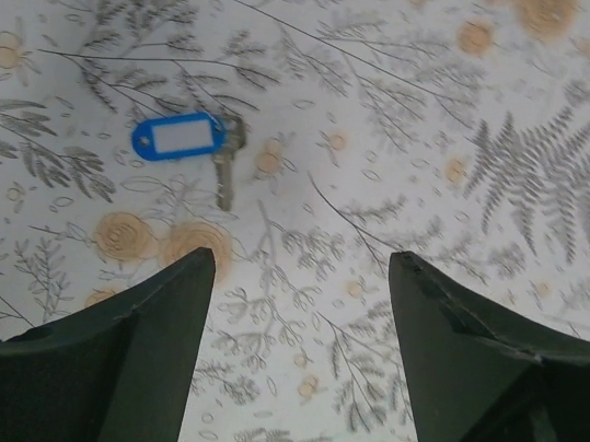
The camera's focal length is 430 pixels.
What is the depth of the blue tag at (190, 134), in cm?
22.4
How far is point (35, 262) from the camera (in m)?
0.220
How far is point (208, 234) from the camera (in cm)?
23.7
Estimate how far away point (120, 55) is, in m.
0.217
